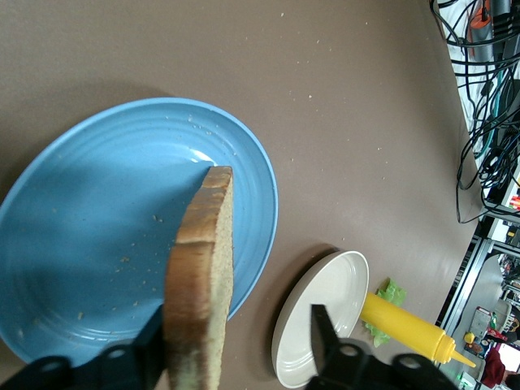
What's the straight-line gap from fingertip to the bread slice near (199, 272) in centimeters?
roughly 6.8 centimeters
